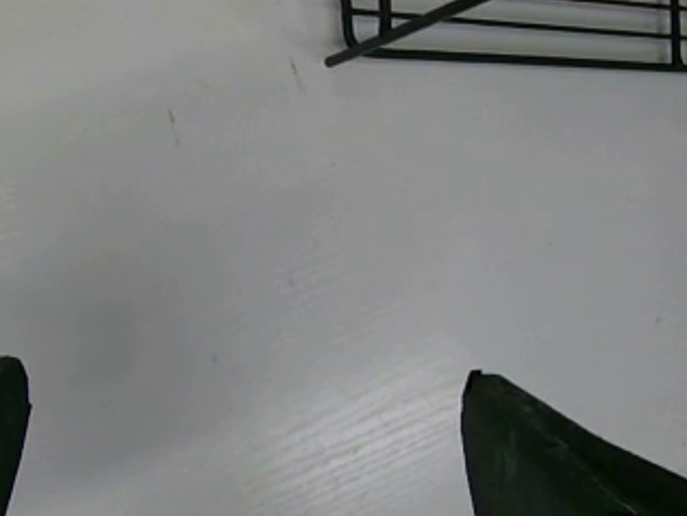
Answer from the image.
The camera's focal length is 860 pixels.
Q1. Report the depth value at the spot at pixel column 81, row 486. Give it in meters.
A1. ~0.346 m

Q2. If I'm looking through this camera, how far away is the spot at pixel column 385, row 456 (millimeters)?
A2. ~419 mm

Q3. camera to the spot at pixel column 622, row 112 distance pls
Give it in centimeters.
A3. ~49.0 cm

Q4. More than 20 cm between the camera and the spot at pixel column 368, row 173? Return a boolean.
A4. True

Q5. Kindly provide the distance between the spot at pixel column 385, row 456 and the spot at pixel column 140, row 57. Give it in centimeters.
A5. ~21.9 cm

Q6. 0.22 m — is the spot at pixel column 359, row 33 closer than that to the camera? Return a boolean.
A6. False

